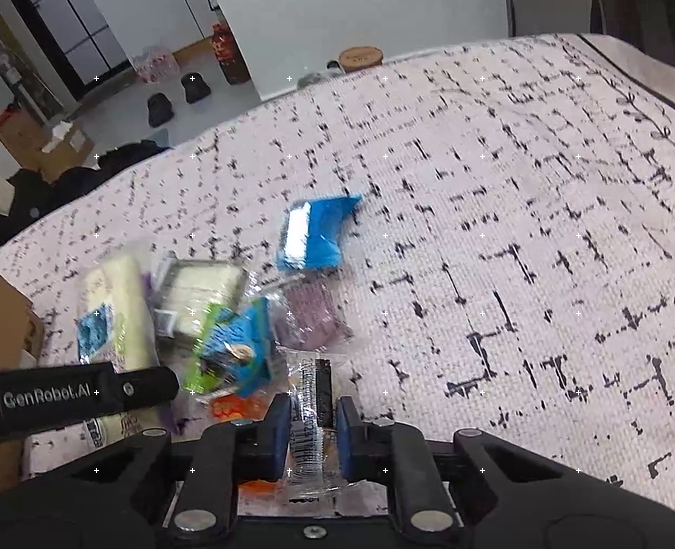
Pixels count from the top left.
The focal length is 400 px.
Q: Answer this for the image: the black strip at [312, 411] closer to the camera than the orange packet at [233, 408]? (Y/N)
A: Y.
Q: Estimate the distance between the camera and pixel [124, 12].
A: From the lens, pixel [124, 12] is about 176.7 centimetres away.
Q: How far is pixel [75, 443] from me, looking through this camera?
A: The image puts pixel [75, 443] at a depth of 20.5 centimetres.
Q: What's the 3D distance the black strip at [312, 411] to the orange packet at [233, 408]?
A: A string stretched from the black strip at [312, 411] to the orange packet at [233, 408] would measure 6.7 centimetres.
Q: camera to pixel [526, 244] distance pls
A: In camera coordinates, pixel [526, 244] has a depth of 20.2 centimetres.
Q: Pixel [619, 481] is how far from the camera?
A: In camera coordinates, pixel [619, 481] has a depth of 12.1 centimetres.
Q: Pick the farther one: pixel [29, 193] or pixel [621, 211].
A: Out of pixel [29, 193] and pixel [621, 211], the one further from the camera is pixel [29, 193].
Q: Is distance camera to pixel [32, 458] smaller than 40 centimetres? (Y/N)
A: Y.
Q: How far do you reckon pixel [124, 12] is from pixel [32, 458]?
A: The segment joining pixel [124, 12] and pixel [32, 458] has a length of 251.9 centimetres.
